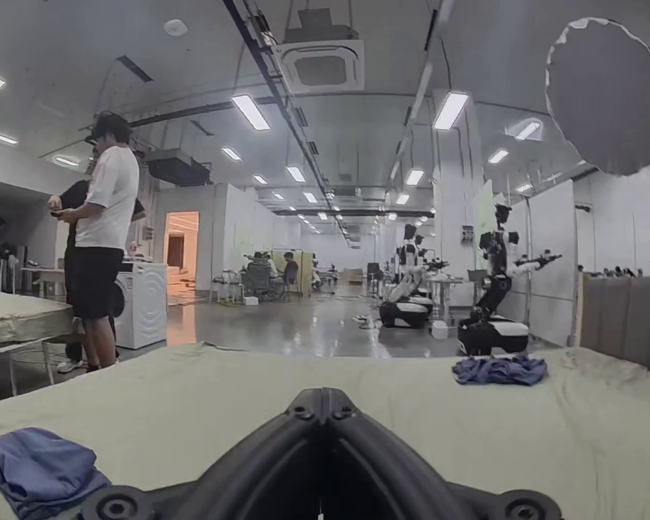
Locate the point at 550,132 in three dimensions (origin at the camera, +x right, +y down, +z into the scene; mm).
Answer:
(6544, -3731, 6460)

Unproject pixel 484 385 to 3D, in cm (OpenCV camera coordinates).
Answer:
(51.3, 40.0, 81.0)

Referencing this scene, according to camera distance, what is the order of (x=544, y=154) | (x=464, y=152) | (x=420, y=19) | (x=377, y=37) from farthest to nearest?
1. (x=544, y=154)
2. (x=464, y=152)
3. (x=377, y=37)
4. (x=420, y=19)

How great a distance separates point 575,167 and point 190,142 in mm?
11430

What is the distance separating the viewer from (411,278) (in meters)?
4.350

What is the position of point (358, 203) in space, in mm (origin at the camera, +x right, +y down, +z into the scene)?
(999, -1716, 8793)

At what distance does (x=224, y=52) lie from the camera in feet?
16.058

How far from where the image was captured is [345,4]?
12.721ft

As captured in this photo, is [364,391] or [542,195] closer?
[364,391]

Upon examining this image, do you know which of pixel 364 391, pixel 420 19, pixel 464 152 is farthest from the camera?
pixel 464 152

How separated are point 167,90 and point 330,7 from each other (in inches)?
177.46

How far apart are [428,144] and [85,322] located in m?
8.041

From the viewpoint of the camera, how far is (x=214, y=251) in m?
7.290

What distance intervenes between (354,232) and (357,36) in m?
5.880

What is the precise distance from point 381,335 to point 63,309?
140.35 inches

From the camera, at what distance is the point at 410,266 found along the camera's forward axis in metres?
4.312

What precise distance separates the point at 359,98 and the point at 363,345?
6138mm

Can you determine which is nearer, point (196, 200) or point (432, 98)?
point (432, 98)

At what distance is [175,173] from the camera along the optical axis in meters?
6.792

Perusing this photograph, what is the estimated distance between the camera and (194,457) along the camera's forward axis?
0.426 m

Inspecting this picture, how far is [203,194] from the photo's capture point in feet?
24.323

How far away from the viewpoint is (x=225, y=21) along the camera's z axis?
406.7 cm

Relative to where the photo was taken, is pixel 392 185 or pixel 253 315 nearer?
pixel 253 315
